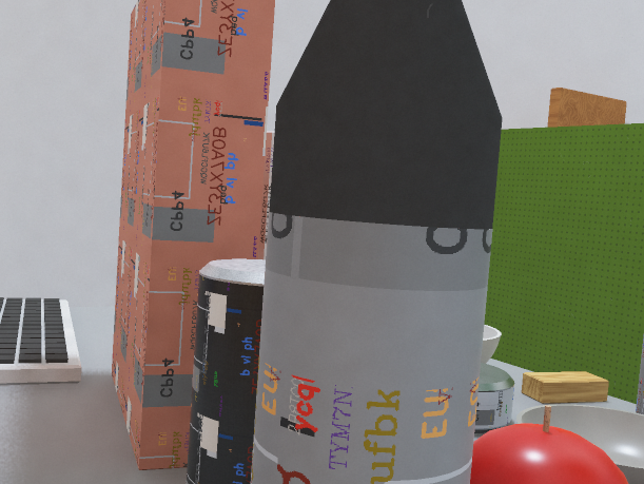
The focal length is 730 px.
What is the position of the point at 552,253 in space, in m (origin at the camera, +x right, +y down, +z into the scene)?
(0.318, 0.016, 1.001)

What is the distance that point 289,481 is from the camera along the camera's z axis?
8.89 inches

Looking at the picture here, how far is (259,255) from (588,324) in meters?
0.623

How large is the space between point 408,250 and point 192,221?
203 mm

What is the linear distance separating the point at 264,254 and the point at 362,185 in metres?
0.264

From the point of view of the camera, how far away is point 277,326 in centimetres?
23.0

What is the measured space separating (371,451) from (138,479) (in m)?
0.210

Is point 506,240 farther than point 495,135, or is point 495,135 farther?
point 506,240

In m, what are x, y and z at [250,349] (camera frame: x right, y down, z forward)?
(-0.030, 0.045, 0.304)

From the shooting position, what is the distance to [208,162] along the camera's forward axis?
1.283ft

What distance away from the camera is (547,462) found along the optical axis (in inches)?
10.62

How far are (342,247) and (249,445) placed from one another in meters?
0.130

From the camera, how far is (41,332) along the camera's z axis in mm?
649

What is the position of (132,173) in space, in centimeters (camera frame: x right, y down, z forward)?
(-13.0, -4.7, 49.6)

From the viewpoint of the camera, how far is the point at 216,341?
31.0cm

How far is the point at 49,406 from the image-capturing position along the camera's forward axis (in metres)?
0.490

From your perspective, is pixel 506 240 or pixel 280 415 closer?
pixel 280 415

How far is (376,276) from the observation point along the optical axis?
21.3 centimetres

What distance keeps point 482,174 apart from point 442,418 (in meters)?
0.076

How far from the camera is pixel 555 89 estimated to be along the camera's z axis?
241.2cm
